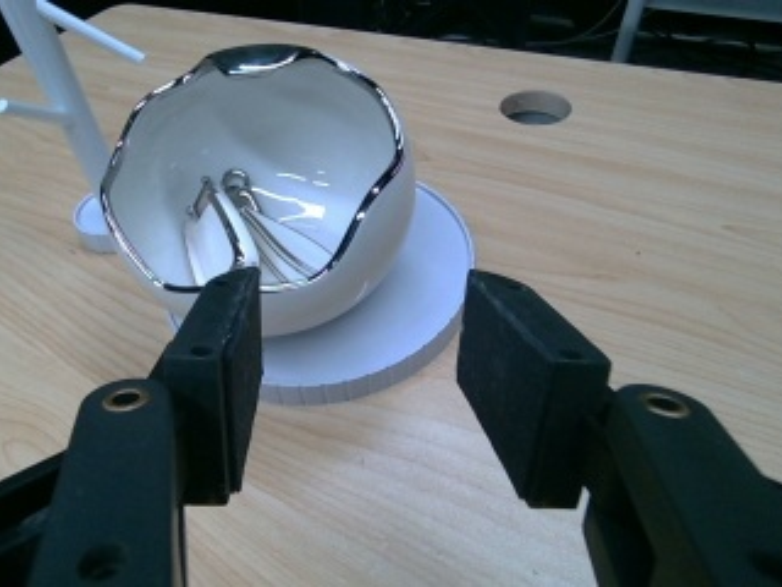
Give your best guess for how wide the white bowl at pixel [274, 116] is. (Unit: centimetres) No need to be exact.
about 12 cm
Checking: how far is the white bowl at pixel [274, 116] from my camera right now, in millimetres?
about 274 mm
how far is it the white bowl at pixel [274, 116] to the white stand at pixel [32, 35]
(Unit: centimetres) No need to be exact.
about 12 cm
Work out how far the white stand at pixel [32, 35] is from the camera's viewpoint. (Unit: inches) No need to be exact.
about 10 in
